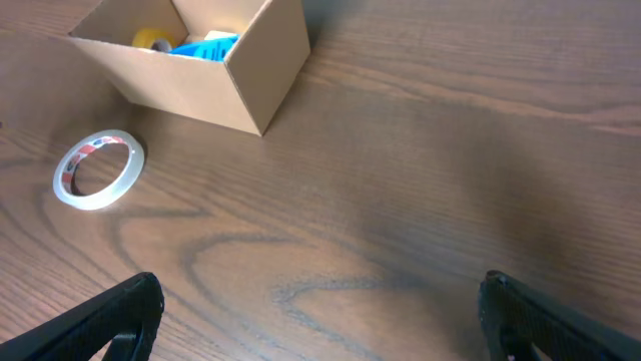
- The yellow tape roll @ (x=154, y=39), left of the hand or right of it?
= left
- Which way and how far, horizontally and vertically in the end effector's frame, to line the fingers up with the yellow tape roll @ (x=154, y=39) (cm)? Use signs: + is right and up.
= [-19.5, 6.3]
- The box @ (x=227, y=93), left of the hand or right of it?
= left
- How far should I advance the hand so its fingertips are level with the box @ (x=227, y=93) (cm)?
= 22.6
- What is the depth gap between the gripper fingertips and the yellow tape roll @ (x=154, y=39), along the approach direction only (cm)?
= 34.2
